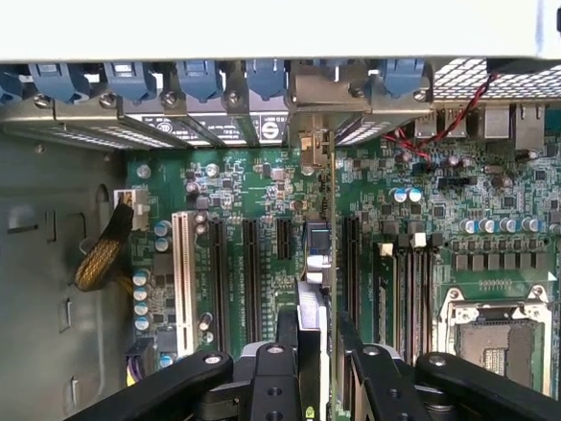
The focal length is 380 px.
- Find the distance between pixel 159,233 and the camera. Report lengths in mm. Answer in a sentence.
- Pixel 159,233 has a depth from the camera of 227 millimeters.
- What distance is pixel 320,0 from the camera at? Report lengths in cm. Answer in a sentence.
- Pixel 320,0 lies at roughly 8.0 centimeters from the camera.
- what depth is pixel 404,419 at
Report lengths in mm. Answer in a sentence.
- The estimated depth of pixel 404,419 from the camera is 74 millimeters.
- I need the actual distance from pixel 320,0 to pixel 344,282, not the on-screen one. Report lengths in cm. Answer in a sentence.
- The actual distance between pixel 320,0 and pixel 344,282 is close to 18.3 centimeters.
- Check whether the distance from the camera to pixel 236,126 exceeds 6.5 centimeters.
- Yes
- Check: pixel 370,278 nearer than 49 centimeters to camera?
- Yes
